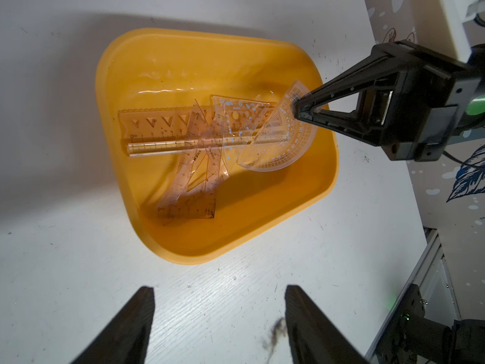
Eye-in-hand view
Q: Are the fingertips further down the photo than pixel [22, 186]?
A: yes
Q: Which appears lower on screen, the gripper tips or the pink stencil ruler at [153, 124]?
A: the gripper tips
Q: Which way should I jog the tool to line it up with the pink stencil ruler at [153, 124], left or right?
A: left
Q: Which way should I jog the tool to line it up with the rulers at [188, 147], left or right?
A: left
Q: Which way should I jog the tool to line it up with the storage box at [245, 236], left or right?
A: right
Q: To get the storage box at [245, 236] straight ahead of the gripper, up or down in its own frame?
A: down
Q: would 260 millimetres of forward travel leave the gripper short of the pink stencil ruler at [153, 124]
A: no
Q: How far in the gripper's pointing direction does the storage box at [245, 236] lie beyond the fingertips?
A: ~6.9 centimetres
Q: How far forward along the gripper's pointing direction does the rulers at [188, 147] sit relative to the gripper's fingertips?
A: ~14.3 centimetres
